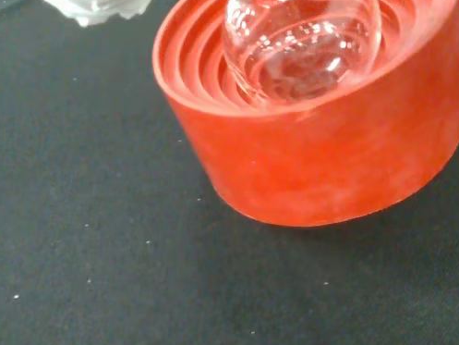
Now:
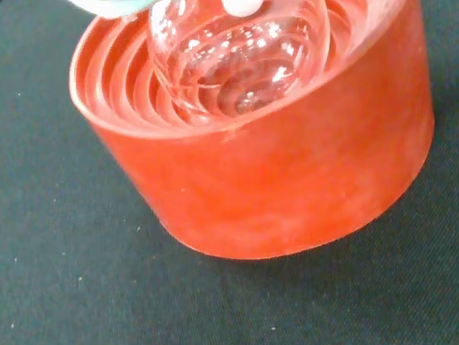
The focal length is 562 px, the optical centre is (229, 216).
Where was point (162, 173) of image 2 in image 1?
[236, 147]
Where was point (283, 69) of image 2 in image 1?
[337, 62]
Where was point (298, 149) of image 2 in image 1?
[358, 128]
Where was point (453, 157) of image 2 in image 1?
out of view
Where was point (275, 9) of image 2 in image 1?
[333, 9]
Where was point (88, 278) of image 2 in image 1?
[155, 242]
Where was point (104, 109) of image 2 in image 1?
[184, 91]
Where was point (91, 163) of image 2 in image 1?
[150, 142]
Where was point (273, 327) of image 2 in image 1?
[326, 282]
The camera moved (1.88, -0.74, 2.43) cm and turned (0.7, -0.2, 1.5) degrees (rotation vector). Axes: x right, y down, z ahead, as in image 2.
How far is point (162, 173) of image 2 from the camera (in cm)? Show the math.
Same point in image 1: (236, 147)
Lens distortion: small
Corrected for the turn = (236, 147) rotated by (-0.7, 0.2, -1.5) degrees = (236, 154)
Parallax in x = 236 - 162 = 74 px
Pixels from centre = 236 - 229 = 7 px
Depth = (focal length * move right - pixels from centre * move ahead) / parallax = (562 * 1.88 - 7 * 2.43) / 74 = (1056.56 - 17.01) / 74 = 1039.55 / 74 = 14.0 cm
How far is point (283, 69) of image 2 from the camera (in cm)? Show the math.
Same point in image 1: (337, 62)
Lens distortion: small
Corrected for the turn = (337, 62) rotated by (-0.7, 0.2, -1.5) degrees = (335, 66)
Parallax in x = 335 - 283 = 52 px
Pixels from centre = 335 - 229 = 106 px
Depth = (focal length * move right - pixels from centre * move ahead) / parallax = (562 * 1.88 - 106 * 2.43) / 52 = (1056.56 - 257.58) / 52 = 798.98 / 52 = 15.4 cm
